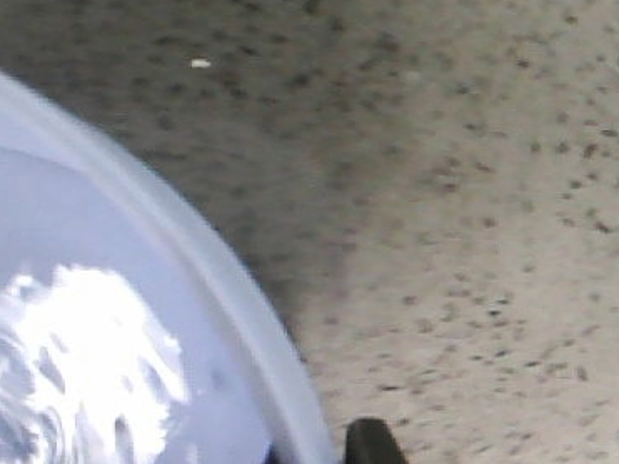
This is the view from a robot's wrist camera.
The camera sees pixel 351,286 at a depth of 16.2 cm.
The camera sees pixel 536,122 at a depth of 15.5 cm.
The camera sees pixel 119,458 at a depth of 15.2 cm.
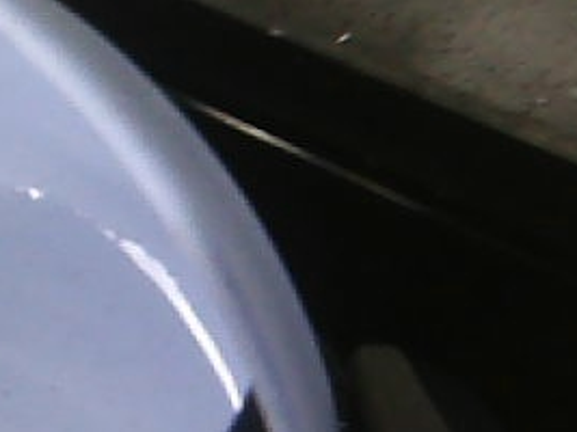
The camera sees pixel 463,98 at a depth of 34.2 cm.
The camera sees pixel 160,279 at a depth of 14.5 cm.
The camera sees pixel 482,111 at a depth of 34.0 cm.
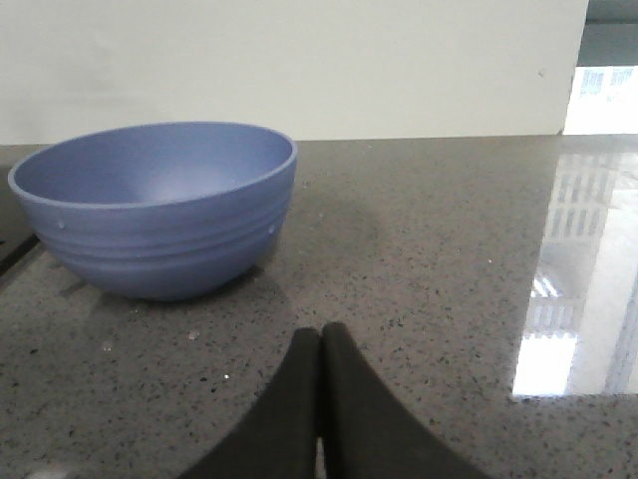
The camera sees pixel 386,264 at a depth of 30.5 cm.
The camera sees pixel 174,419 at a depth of 19.7 cm.
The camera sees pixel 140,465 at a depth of 17.9 cm.
